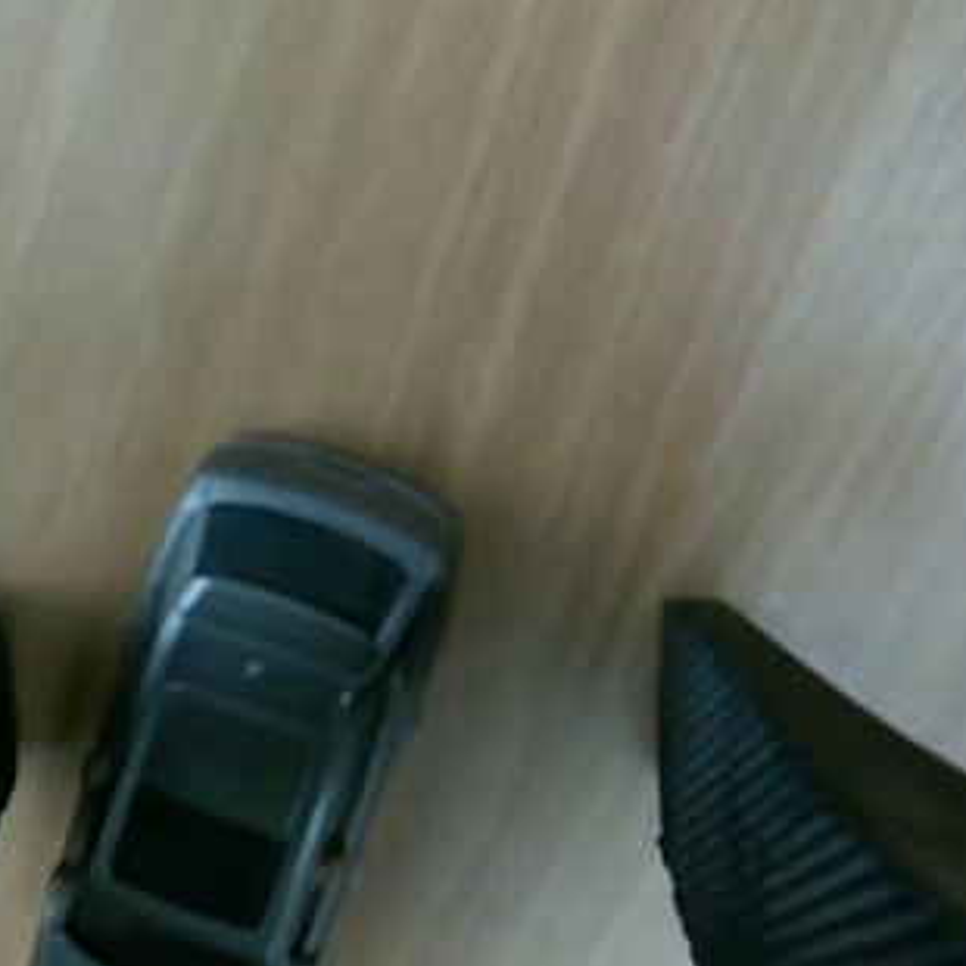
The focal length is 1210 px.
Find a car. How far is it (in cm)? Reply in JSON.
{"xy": [288, 618], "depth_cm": 9.7}
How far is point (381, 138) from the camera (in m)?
0.10
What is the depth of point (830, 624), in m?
0.10
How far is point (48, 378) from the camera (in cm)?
10.4
